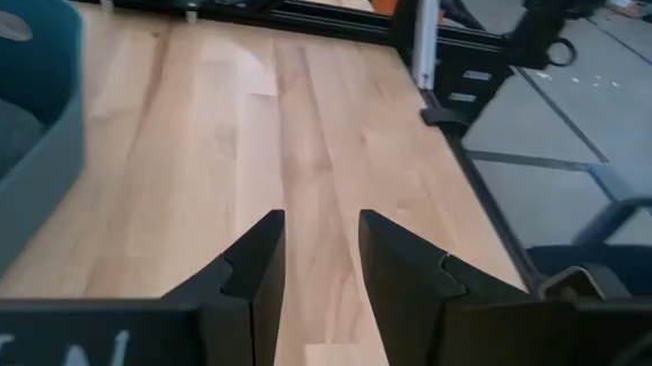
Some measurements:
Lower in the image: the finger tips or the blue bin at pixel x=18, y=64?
The finger tips are lower in the image.
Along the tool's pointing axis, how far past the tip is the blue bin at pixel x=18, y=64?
I'd say 186 millimetres.
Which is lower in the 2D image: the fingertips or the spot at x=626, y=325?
The spot at x=626, y=325 is lower in the 2D image.
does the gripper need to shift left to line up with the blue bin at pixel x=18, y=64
Yes.
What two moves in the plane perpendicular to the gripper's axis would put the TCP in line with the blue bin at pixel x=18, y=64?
You'd move 215 millimetres to the left and 33 millimetres up.
